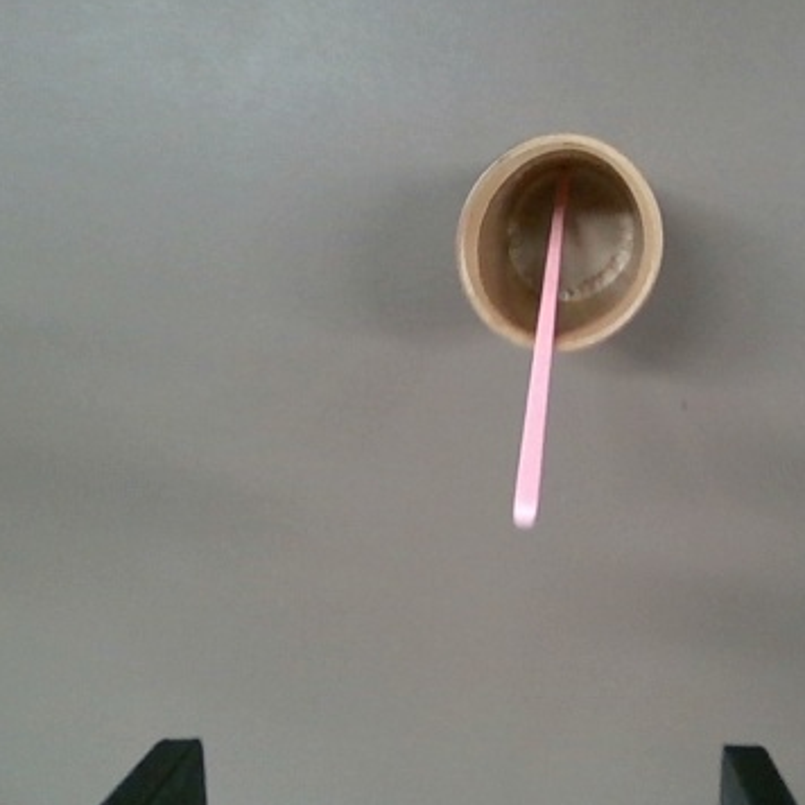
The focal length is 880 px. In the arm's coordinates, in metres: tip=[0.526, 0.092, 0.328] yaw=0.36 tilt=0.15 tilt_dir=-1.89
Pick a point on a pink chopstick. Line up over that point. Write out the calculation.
Pink chopstick: pixel (552, 267)
Where the gripper would land: (561, 414)
Gap right in the image ≈ 0.002 m
Gap up in the image ≈ 0.084 m
Image right, in the arm's axes = (cos(yaw), sin(yaw)) = (cos(0.36), sin(0.36)) = (0.936, 0.352)
Image up, in the arm's axes = (-sin(yaw), cos(yaw)) = (-0.352, 0.936)
Move = gap right * image right + gap up * image up = 0.002 * (0.936, 0.352) + 0.084 * (-0.352, 0.936) = (-0.028, 0.079) m
New position = tip + move = (0.526, 0.092) + (-0.028, 0.079) = (0.498, 0.171) m
Length of the move = sqrt((-0.028)^2 + 0.079^2) = 0.084 m
Lined up before the move (within 0.02 m)? 0.084 >= 0.02, so no
